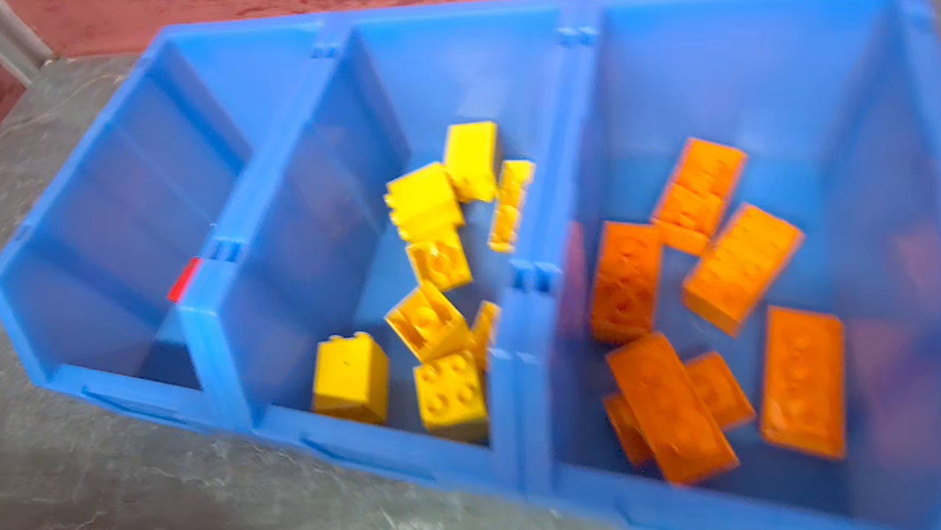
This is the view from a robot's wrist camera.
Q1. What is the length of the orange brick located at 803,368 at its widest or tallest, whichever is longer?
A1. 0.065 m

